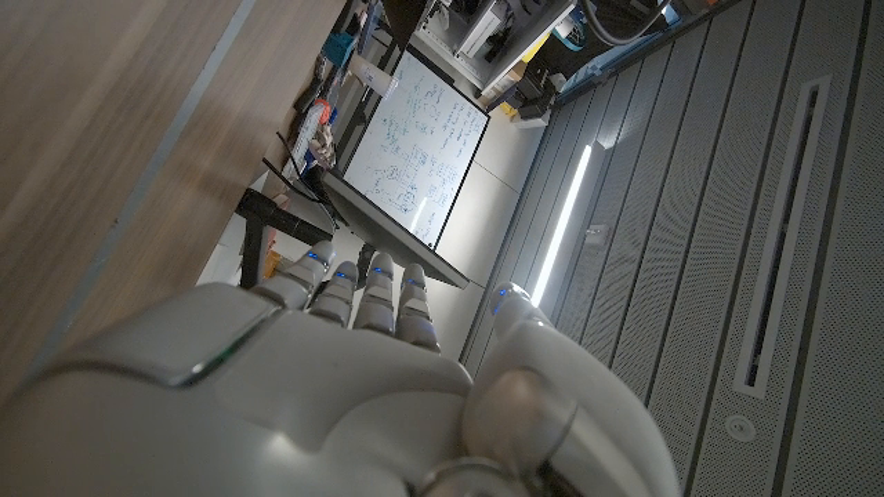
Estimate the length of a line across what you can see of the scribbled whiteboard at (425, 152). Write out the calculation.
Real size ≈ 78.2 cm
Edge pixels: (368, 124), (466, 172)
Apparent size = sqrt((466 - 368)^2 + (172 - 124)^2) = 109 px
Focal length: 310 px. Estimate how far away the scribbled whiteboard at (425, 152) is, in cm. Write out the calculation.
Depth = focal length * real size / apparent size = 310 * 78.2 / 109 = 222.4 cm
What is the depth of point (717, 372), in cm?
116.3
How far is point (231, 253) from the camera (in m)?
0.62
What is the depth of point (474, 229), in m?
2.75
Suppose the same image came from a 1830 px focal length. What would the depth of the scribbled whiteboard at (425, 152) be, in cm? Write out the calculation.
Depth = focal length * real size / apparent size = 1830 * 78.2 / 109 = 1312.9 cm
